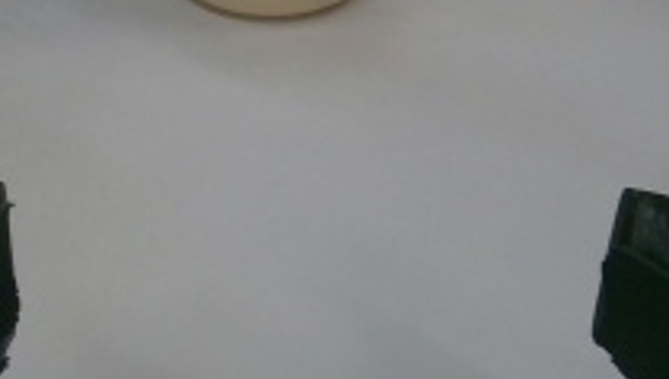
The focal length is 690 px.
In this picture, how far from the camera is the surface at (447, 253) in cm?
=> 23.0 cm
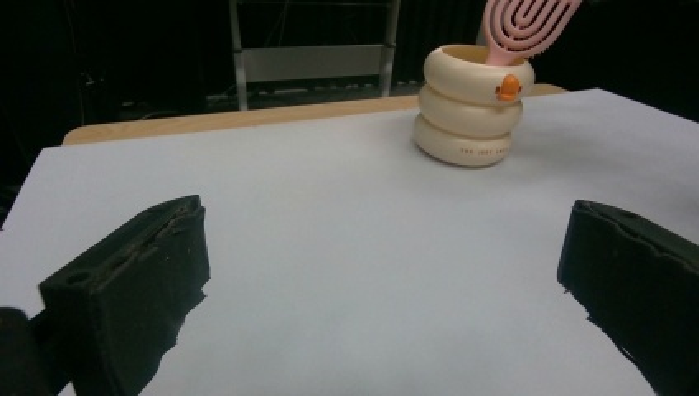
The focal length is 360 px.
In this picture, how far from the camera is the surface at (501, 169) in cm?
=> 35.9 cm
